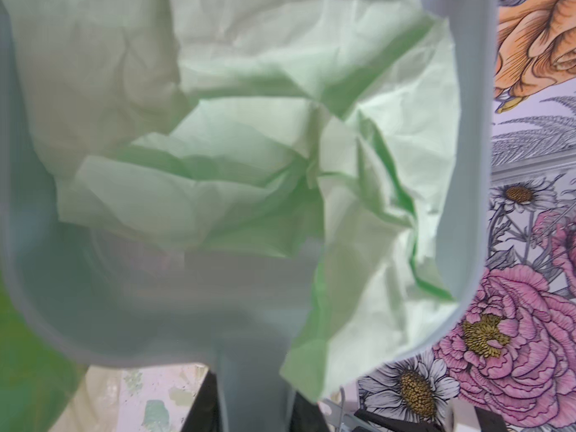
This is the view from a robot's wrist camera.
Input: What's the camera depth reading for point [210, 28]?
1) 6.0 centimetres 2) 20.6 centimetres 3) 11.2 centimetres
Output: 1)
Input: How much distance separates the camera from point [433, 100]?
1) 10.7 centimetres 2) 3.2 centimetres 3) 7.2 centimetres 4) 4.8 centimetres
Output: 3)
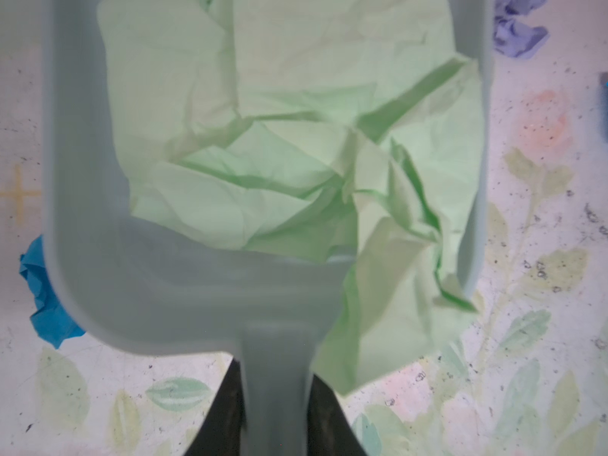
Input: What's the camera depth reading for point [537, 389]?
1) 4.4 centimetres 2) 9.4 centimetres 3) 20.2 centimetres 4) 43.3 centimetres
Output: 3)
Input: How much distance separates the camera from point [224, 135]?
1) 3.5 centimetres 2) 7.0 centimetres
Output: 2)
